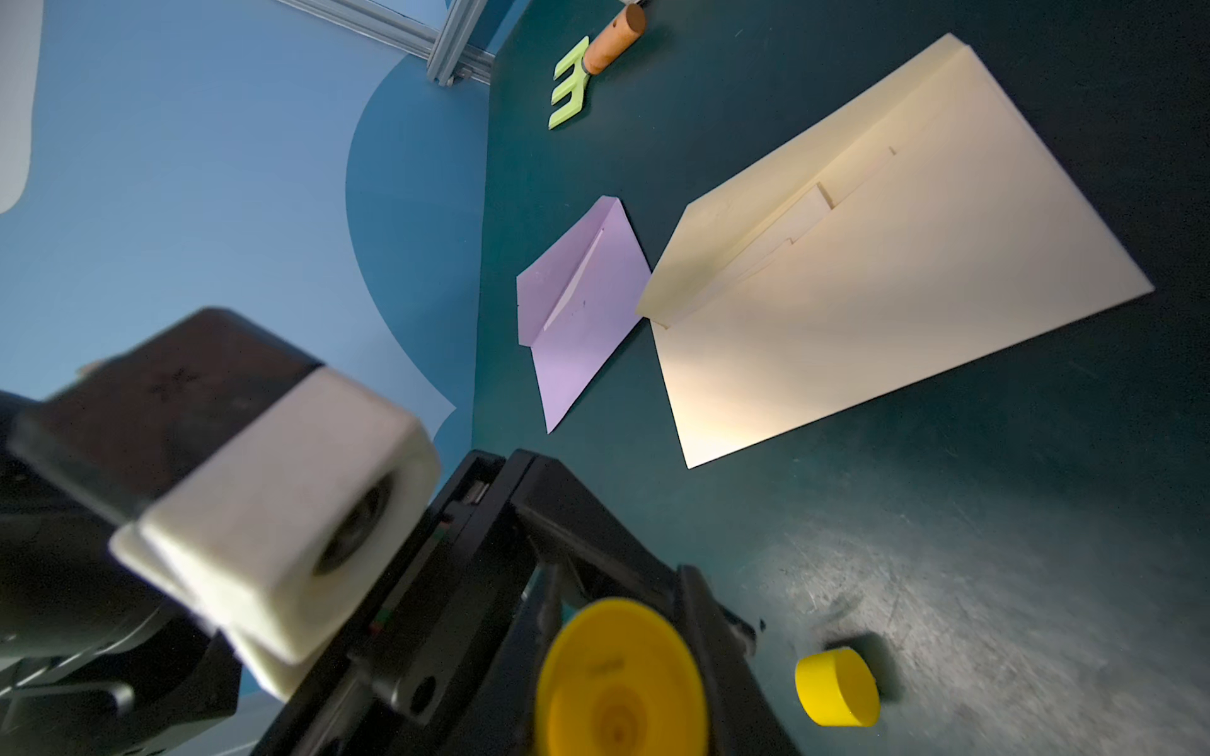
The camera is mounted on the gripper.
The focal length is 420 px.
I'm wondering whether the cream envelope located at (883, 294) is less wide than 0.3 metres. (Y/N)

Y

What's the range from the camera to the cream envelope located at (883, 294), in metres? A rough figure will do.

0.20

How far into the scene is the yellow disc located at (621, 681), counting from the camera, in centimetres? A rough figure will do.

7

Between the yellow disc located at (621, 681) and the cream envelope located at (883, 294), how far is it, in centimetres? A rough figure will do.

20

